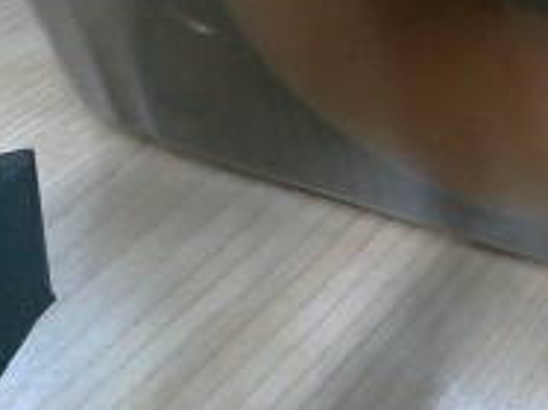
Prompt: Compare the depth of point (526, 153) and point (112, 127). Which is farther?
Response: point (112, 127)

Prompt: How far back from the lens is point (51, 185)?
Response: approximately 14.9 cm

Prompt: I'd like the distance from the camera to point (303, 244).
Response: approximately 14.8 cm

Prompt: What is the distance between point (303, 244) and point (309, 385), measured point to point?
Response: approximately 3.1 cm

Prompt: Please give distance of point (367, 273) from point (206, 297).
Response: approximately 3.7 cm

